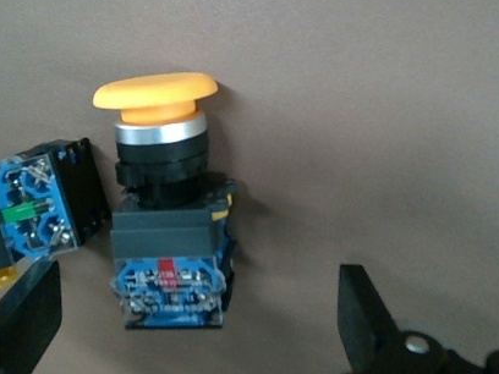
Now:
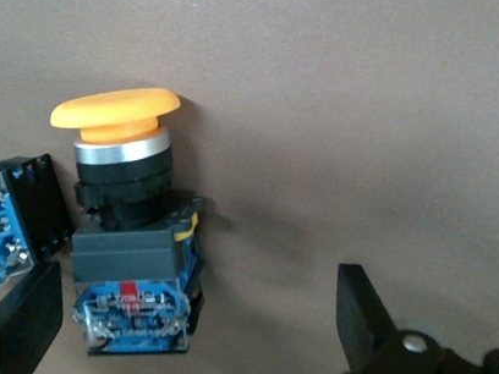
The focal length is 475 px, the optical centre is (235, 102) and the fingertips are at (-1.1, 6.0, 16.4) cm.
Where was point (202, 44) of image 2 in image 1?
[237, 31]
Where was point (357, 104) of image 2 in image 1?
[388, 91]
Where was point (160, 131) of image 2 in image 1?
[198, 114]
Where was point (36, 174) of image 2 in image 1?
[76, 157]
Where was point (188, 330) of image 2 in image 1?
[222, 307]
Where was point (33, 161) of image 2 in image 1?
[74, 145]
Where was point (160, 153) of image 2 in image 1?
[198, 135]
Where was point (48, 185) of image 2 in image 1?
[87, 168]
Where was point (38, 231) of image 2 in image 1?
[80, 212]
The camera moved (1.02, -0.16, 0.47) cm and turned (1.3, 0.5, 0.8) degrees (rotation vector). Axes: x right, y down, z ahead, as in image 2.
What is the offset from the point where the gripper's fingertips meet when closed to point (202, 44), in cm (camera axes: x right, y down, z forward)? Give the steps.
In image 1: (237, 31)
Lens distortion: small
Without the rotation = (237, 31) rotated by (-1.3, -0.5, -0.8) degrees = (232, 42)
Shift in x = 232 - 202 = 30 px
Pixels from centre = 232 - 235 = -3 px
Depth = (focal length × move right - pixels from centre × move ahead) / shift = (475 × 1.02 - (-3) × 0.47) / 30 = (484.5 - (-1.41)) / 30 = 485.91 / 30 = 16.2 cm
Right of the camera = (x - centre x) × depth / focal length = (202 - 235) × 16.2 / 475 = -1.1 cm
Down from the camera = (y - centre y) × depth / focal length = (44 - 102) × 16.2 / 475 = -2.0 cm
Offset = (right, down, depth) - fingertips = (-1.1, -2.0, 16.2) - (-1.1, 6.0, 16.4) = (0.0, -8.0, -0.2) cm
Would closing now pinch that exact spot? no
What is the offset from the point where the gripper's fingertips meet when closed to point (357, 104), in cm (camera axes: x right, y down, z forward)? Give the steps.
In image 1: (388, 91)
Lens distortion: small
Without the rotation = (388, 91) rotated by (-1.3, -0.5, -0.8) degrees = (383, 100)
Shift in x = 383 - 357 = 26 px
Pixels from centre = 383 - 235 = 148 px
Depth = (focal length × move right - pixels from centre × move ahead) / shift = (475 × 1.02 - 148 × 0.47) / 26 = (484.5 - 69.56) / 26 = 414.94 / 26 = 16.0 cm
Right of the camera = (x - centre x) × depth / focal length = (357 - 235) × 16.0 / 475 = 4.1 cm
Down from the camera = (y - centre y) × depth / focal length = (104 - 102) × 16.0 / 475 = 0.1 cm
Offset = (right, down, depth) - fingertips = (4.1, 0.1, 16.0) - (-1.1, 6.0, 16.4) = (5.2, -5.9, -0.4) cm
Would closing now pinch that exact spot? no
